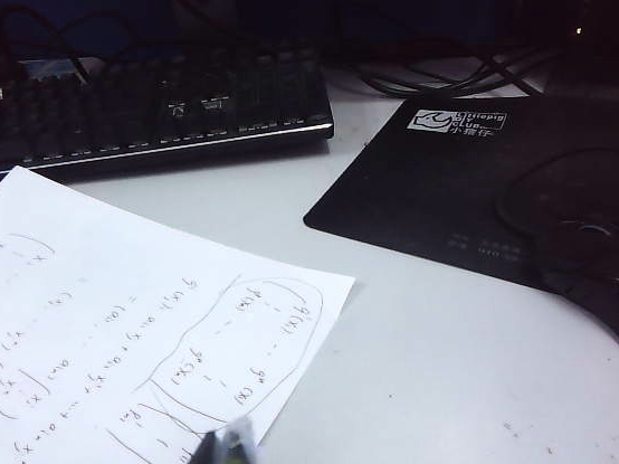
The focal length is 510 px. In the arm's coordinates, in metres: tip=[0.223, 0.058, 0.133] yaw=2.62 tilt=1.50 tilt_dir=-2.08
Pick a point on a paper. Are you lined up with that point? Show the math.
Paper: pixel (107, 343)
Going straight down, the gripper lands: below the image
Gap right in the image: about -0.098 m
Gap up in the image: about 0.137 m
Image right, in the arm's axes = (cos(yaw), sin(yaw)) = (cos(2.62), sin(2.62)) = (-0.867, 0.498)
Image up, in the arm's axes = (-sin(yaw), cos(yaw)) = (-0.498, -0.867)
Move = gap right * image right + gap up * image up = -0.098 * (-0.867, 0.498) + 0.137 * (-0.498, -0.867) = (0.017, -0.168) m
Target = tip + move = (0.223, 0.058) + (0.017, -0.168) = (0.240, -0.110) m
Length of the move = sqrt(0.017^2 + (-0.168)^2) = 0.169 m
Lined up (within 0.02 m)? 0.169 >= 0.02, so no
